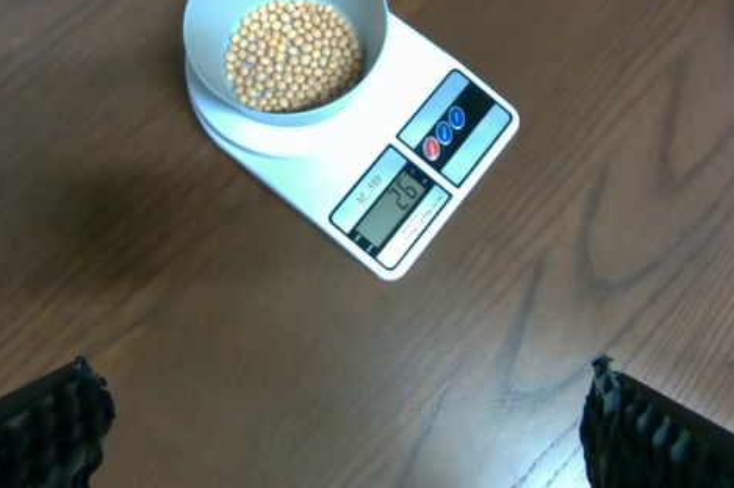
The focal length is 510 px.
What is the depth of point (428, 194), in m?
0.343
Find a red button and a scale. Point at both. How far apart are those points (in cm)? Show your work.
Red button: at (431, 146), depth: about 34.8 cm
Scale: at (374, 169), depth: about 34.2 cm
Gap across the image: about 4.2 cm
Depth gap = 34.8 - 34.2 = 0.6 cm
Total distance = sqrt(gap across the image^2 + depth gap^2) = sqrt(4.2^2 + 0.6^2) = 4.2 cm
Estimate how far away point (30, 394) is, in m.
0.078
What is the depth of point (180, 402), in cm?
32.9
